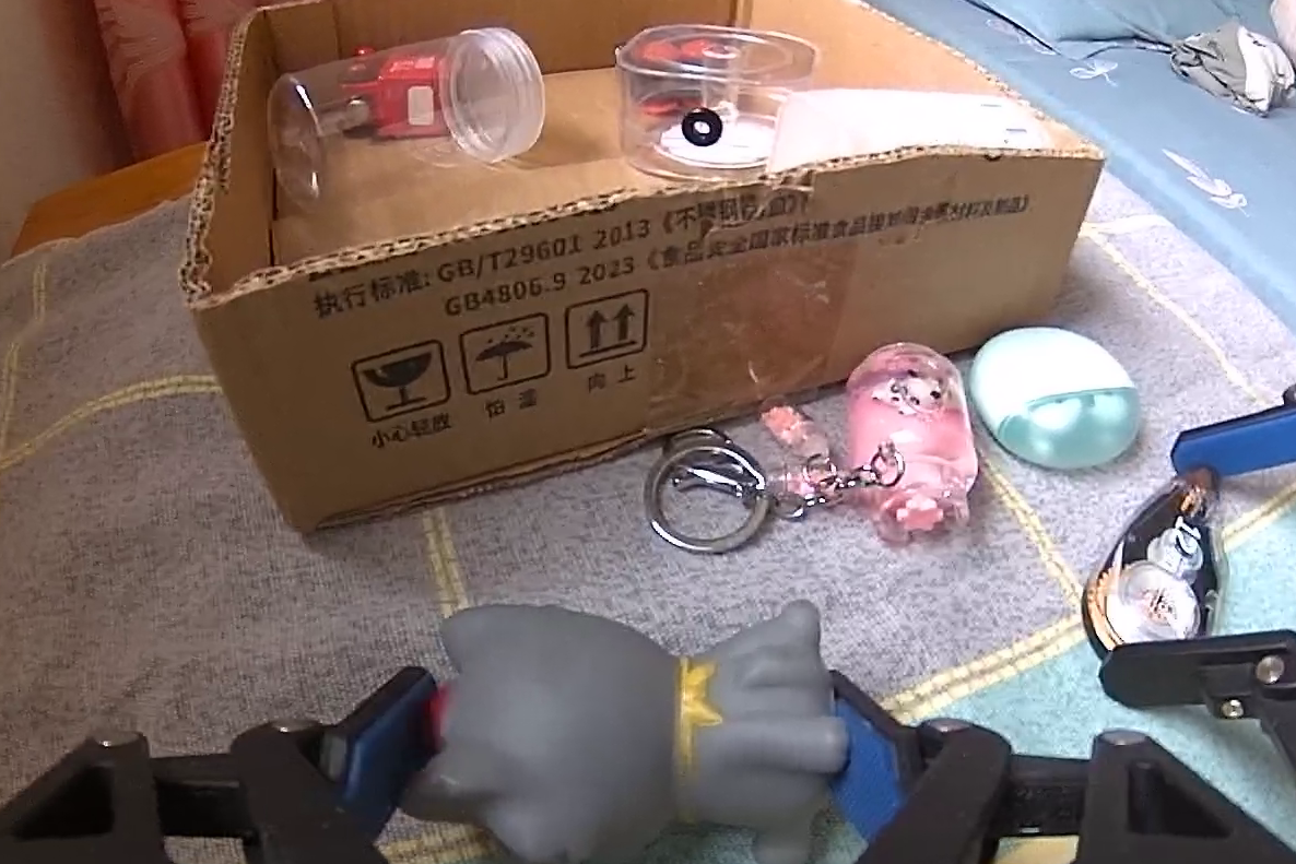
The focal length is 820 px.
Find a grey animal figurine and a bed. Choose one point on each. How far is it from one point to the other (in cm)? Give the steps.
Grey animal figurine: pixel (634, 731), depth: about 12.0 cm
Bed: pixel (1235, 141), depth: about 71.0 cm
Difference in the image plane: about 87.2 cm
Depth difference = 71.0 - 12.0 = 59.0 cm
Straight-line distance = sqrt(difference in the image plane^2 + depth difference^2) = sqrt(87.2^2 + 59.0^2) = 105.3 cm
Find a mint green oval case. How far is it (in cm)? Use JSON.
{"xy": [1055, 414], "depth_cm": 21.3}
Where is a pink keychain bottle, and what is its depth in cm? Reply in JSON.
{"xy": [912, 441], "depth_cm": 19.2}
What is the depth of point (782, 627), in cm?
12.9
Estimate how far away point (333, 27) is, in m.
0.307
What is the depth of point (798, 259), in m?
0.190
